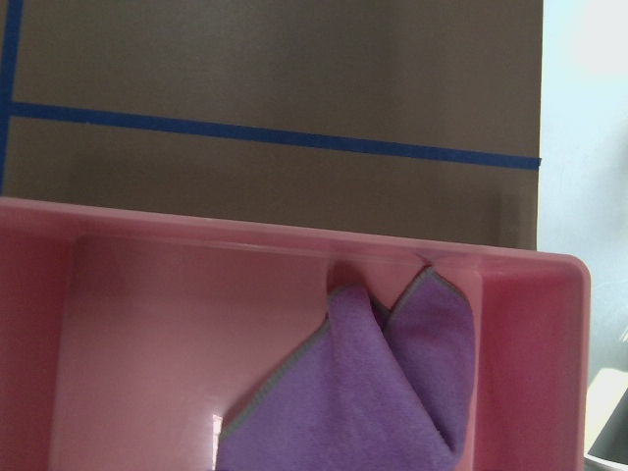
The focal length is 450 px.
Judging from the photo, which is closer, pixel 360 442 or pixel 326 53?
pixel 360 442

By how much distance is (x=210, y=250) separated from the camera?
0.325 meters

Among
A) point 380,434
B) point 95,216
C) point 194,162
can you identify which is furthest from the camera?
point 194,162

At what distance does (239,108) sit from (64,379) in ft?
0.738

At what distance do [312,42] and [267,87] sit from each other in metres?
0.050

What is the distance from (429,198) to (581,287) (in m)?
0.128

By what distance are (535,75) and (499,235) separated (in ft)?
0.447

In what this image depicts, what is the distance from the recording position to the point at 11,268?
0.242 metres

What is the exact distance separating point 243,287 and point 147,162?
4.46 inches

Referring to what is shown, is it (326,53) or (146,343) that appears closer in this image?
(146,343)

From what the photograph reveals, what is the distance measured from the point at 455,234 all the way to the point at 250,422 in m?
0.206

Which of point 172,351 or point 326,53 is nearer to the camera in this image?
point 172,351

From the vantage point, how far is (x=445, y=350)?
1.070ft

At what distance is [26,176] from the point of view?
315 mm

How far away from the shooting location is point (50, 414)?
0.300 metres

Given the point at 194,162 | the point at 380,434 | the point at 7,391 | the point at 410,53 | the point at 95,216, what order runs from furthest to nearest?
1. the point at 410,53
2. the point at 194,162
3. the point at 380,434
4. the point at 7,391
5. the point at 95,216

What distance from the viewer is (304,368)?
0.325 m

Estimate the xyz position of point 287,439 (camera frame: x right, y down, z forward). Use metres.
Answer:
(-0.019, 0.144, 0.317)

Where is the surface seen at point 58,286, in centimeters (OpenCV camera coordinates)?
(-16.9, 3.4, 29.8)

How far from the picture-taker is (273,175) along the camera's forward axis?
1.109ft

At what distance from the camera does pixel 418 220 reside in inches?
13.82

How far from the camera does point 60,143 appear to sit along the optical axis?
1.047 feet

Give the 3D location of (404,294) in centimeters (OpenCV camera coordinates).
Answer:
(6.7, 4.6, 34.0)
